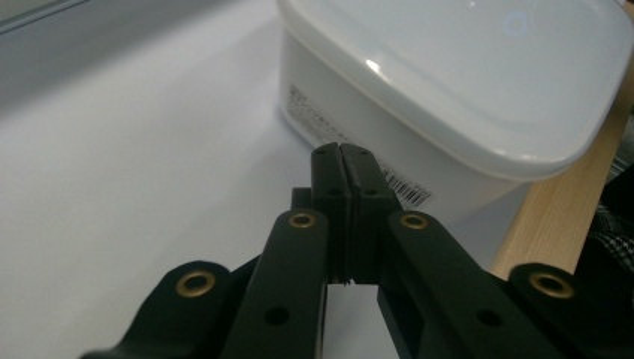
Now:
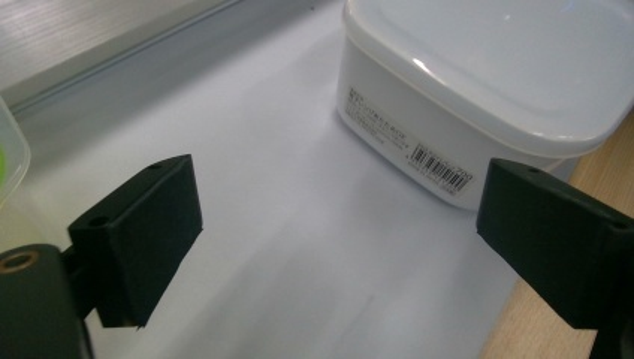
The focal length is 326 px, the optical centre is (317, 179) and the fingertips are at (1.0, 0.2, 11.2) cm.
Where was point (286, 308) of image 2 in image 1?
out of view
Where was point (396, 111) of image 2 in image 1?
[342, 117]
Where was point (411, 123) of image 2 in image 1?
[361, 131]
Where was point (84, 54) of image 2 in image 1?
out of view
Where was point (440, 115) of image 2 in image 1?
[390, 126]
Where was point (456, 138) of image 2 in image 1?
[410, 152]
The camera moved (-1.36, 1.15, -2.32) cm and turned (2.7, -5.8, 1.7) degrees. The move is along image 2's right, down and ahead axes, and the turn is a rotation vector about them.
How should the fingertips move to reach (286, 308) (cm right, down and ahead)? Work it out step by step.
Same point in image 1: out of view, so can't triangulate
Estimated depth ≈ 12.9 cm
Right of the camera = (x − centre x) × depth / focal length = (286 − 317) × 12.9 / 326 = -1.2 cm
Down from the camera = (y − centre y) × depth / focal length = (308 − 179) × 12.9 / 326 = 5.1 cm
Offset = (right, down, depth) − fingertips = (-1.2, 5.1, 12.9) − (1.0, 0.2, 11.2) = (-2.2, 4.9, 1.7) cm
Between the fingers? no
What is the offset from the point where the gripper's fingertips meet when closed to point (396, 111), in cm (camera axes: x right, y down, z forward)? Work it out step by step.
Same point in image 1: (342, 117)
Lens distortion: small
Corrected for the turn = (342, 117) rotated by (-2.7, 5.8, -1.7) degrees = (374, 131)
Parallax in x = 374 − 396 = -22 px
Pixels from centre = 374 − 317 = 57 px
Depth = (focal length × move right − pixels from centre × move ahead) / parallax = (326 × (-1.36) − 57 × (-2.32)) / (-22) = (-443.36 − (-132.24)) / (-22) = -311.12 / (-22) = 14.1 cm
Right of the camera = (x − centre x) × depth / focal length = (396 − 317) × 14.1 / 326 = 3.4 cm
Down from the camera = (y − centre y) × depth / focal length = (111 − 179) × 14.1 / 326 = -2.9 cm
Offset = (right, down, depth) − fingertips = (3.4, -2.9, 14.1) − (1.0, 0.2, 11.2) = (2.4, -3.1, 2.9) cm
Between the fingers? no
